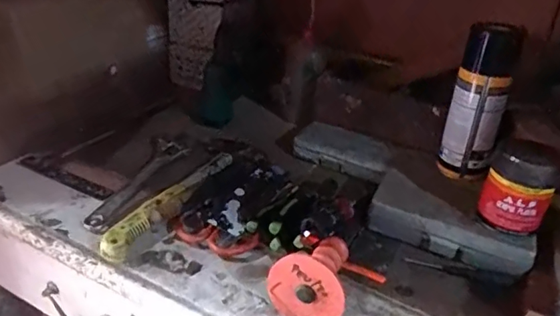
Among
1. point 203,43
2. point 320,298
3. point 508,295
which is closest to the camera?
point 320,298

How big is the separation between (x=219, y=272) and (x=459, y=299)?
10.46 inches

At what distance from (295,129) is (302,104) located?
0.04m

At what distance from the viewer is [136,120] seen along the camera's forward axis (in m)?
0.85

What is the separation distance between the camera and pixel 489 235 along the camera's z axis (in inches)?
22.69

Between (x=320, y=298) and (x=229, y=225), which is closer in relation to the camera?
(x=320, y=298)

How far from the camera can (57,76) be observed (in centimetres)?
83.7

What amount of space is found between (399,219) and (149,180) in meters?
0.33

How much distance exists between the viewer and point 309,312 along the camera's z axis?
1.584 feet

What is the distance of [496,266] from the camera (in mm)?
560

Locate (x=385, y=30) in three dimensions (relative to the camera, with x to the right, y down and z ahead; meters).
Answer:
(0.177, -0.215, 0.832)

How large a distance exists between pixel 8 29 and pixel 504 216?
0.64 metres

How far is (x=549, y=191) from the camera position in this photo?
0.54 m

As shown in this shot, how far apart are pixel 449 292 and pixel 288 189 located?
0.771ft

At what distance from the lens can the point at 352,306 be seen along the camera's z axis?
20.47 inches

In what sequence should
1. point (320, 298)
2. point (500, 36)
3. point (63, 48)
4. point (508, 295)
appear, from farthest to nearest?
point (63, 48)
point (500, 36)
point (508, 295)
point (320, 298)

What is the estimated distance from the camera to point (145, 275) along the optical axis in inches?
20.93

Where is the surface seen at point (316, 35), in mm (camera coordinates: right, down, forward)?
(60, -202, 815)

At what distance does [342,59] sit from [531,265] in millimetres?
436

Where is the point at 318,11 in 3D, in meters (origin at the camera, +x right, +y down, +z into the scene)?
(0.063, -0.238, 0.799)

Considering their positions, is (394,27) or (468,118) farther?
(394,27)

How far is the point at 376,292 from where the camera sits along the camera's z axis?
0.55 meters

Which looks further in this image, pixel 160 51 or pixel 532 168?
pixel 160 51
